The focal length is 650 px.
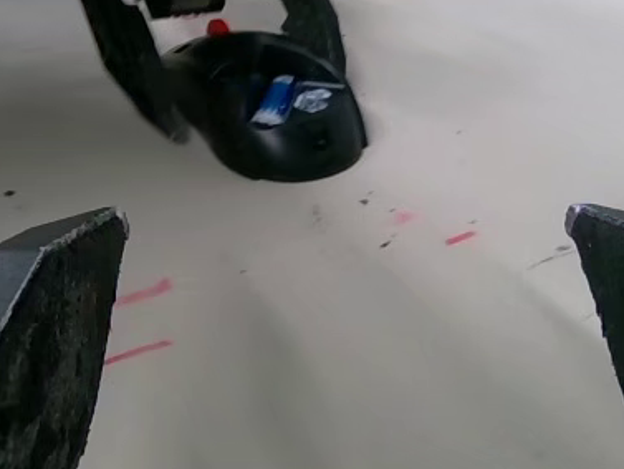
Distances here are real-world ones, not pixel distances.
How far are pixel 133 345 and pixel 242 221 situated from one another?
0.194 feet

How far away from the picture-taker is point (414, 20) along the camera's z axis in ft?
1.177

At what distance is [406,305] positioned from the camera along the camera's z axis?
0.584ft

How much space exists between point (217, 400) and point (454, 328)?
6.3 cm

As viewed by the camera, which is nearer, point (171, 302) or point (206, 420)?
point (206, 420)

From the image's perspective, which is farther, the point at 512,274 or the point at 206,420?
the point at 512,274

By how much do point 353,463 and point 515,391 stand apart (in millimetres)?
43

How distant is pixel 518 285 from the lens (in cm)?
18.5

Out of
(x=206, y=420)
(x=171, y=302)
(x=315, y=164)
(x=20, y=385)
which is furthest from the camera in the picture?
(x=315, y=164)

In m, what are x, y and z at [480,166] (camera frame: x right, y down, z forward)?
(0.061, -0.025, 0.238)

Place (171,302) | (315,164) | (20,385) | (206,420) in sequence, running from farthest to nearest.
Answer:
(315,164) → (171,302) → (206,420) → (20,385)

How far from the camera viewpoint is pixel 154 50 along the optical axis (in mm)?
238

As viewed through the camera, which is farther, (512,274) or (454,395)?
(512,274)

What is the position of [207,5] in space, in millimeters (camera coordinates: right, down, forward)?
(-47, -102, 283)

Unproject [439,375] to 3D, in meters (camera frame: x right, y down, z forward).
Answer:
(0.030, 0.033, 0.159)

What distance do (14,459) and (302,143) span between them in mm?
170

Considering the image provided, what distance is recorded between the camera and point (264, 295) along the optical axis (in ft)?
0.591

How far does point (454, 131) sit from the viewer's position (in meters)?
0.258

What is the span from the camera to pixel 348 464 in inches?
5.49

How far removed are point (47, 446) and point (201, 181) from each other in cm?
16.1

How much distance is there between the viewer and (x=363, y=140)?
0.796 feet

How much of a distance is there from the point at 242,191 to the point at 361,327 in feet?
0.242

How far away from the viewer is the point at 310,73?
0.244 meters
